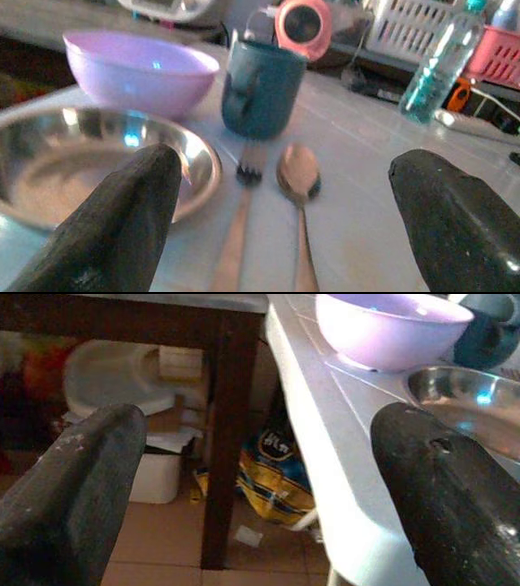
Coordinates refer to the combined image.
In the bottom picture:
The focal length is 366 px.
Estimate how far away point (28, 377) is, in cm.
106.9
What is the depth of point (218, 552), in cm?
86.4
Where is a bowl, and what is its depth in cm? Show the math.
Position in the image: (391, 322)
Edge pixels: (317, 316), (455, 341)
Size in the image = √((455 - 317)² + (341 - 316)²) = 140 px
Actual size ≈ 11.9 cm
Depth = focal length × actual size / size in the image = 366 × 11.9 / 140 = 31.1 cm
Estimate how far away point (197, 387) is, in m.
1.081
